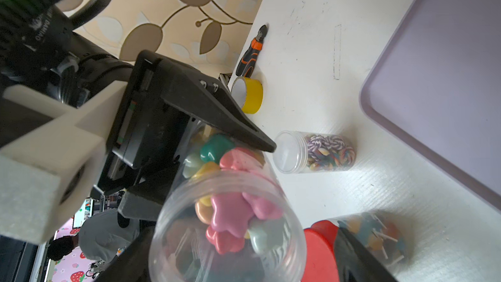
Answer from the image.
Direction check: does moving the lilac tray at (452, 86) to the red lid at (320, 277) mean going left or right in the image?
Left.
Quick one: down or up in the image to get the gripper lined up with the lilac tray at (452, 86)?
Up.
